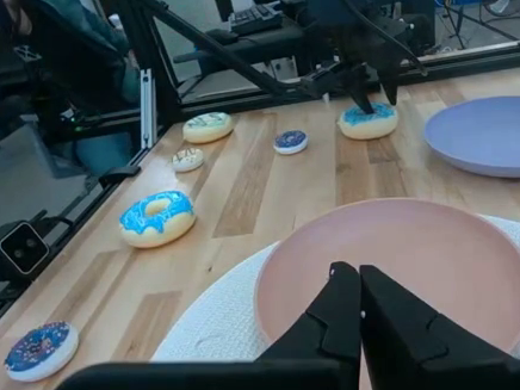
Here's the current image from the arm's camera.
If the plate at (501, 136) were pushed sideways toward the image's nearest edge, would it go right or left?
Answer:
Right.
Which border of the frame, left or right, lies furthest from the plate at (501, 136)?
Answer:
Left.
